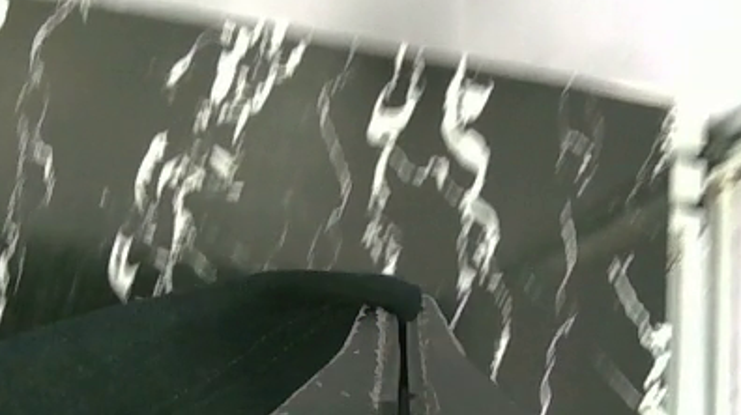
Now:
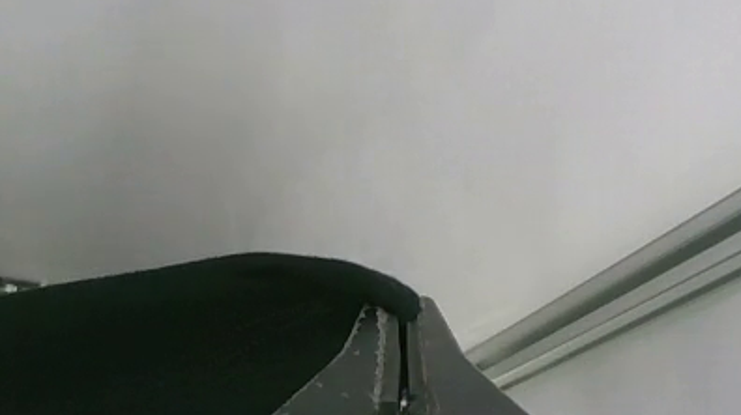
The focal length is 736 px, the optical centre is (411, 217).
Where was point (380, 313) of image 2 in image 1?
on the gripper
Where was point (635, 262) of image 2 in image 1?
out of view
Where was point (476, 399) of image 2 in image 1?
on the gripper
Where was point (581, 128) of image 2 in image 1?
out of view
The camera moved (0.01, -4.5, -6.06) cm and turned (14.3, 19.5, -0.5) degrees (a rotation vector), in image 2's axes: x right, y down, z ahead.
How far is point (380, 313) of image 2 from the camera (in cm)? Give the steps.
Match in image 1: it moves with the camera, so can't triangulate
Depth by eye ≈ 13.7 cm
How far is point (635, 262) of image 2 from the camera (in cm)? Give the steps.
Match in image 1: out of view, so can't triangulate
Depth by eye ≈ 38.0 cm
